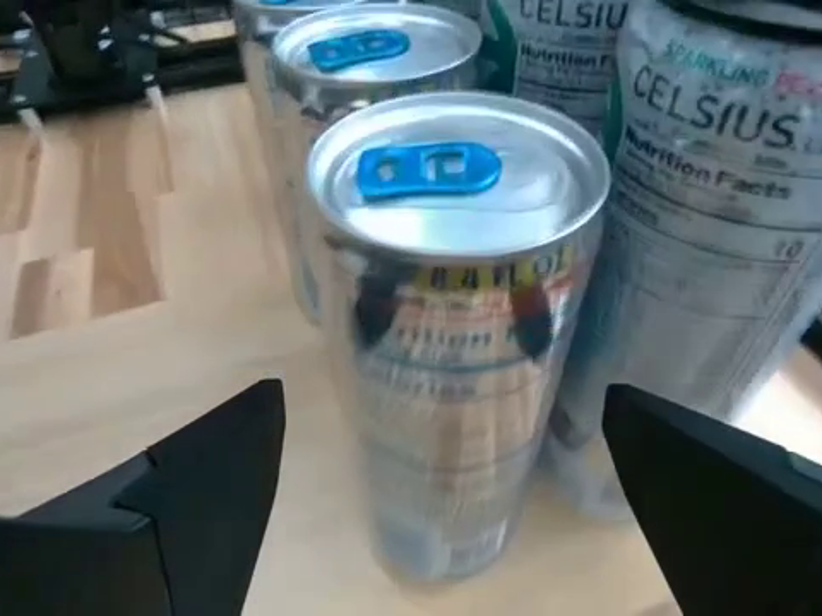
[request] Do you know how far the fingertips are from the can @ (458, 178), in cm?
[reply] Right now, the can @ (458, 178) is 4.3 centimetres from the gripper tips.
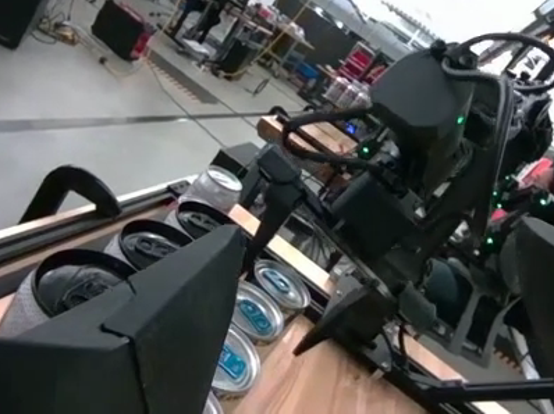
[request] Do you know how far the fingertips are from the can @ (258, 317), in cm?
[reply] Right now, the can @ (258, 317) is 21.5 centimetres from the gripper tips.
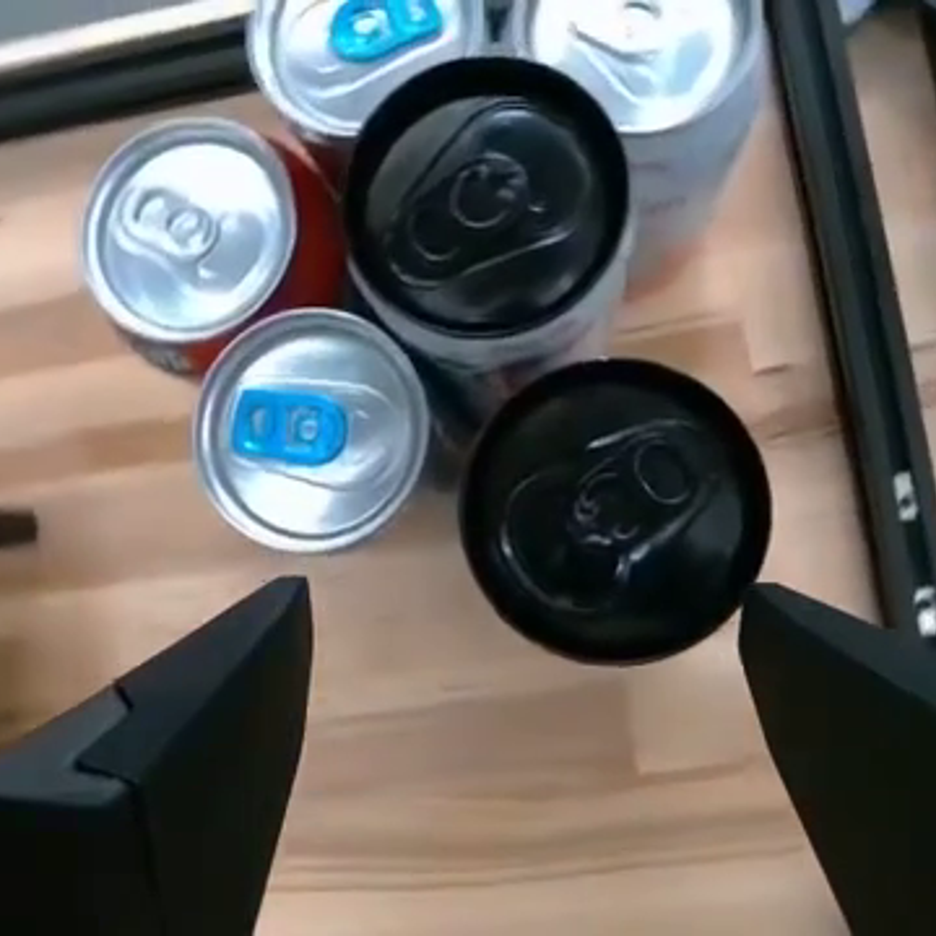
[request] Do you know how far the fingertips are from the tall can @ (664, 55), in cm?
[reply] Right now, the tall can @ (664, 55) is 14.5 centimetres from the gripper tips.
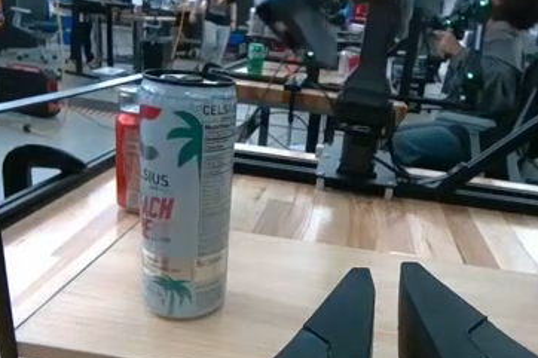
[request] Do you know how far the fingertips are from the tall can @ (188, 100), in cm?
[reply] Right now, the tall can @ (188, 100) is 20.8 centimetres from the gripper tips.
